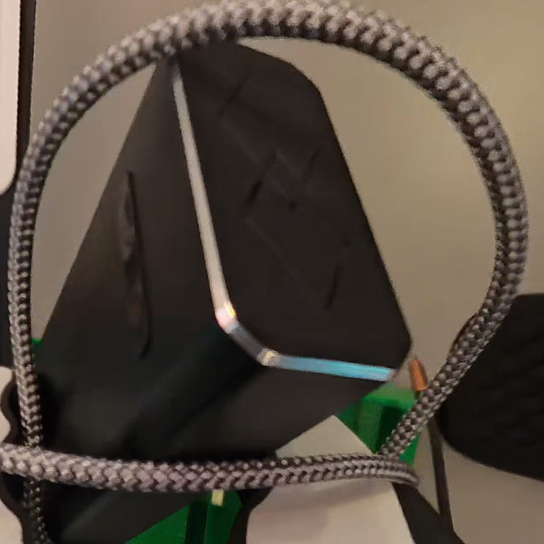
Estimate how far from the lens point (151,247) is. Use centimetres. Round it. I'd estimate 7 cm.
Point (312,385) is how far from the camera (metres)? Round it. 0.06 m or so.
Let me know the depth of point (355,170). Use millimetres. I'd estimate 441 mm.
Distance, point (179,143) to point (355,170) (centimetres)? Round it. Just about 38 cm.
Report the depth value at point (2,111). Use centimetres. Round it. Point (2,111) sits about 47 cm away.
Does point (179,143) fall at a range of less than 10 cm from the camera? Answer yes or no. yes
